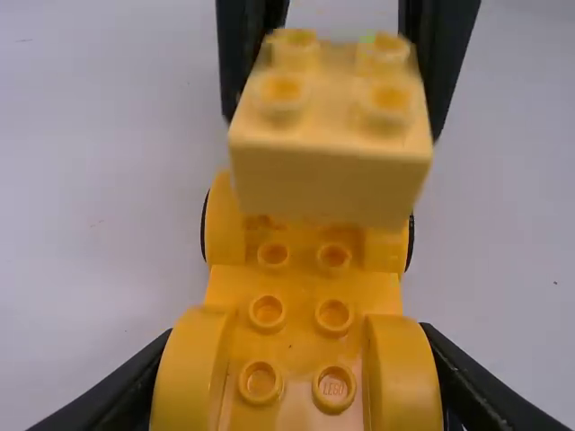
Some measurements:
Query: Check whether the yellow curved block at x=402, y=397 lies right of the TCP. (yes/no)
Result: Yes.
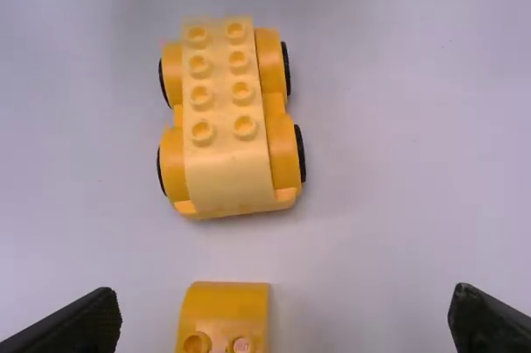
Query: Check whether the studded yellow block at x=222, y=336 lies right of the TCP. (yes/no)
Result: No.
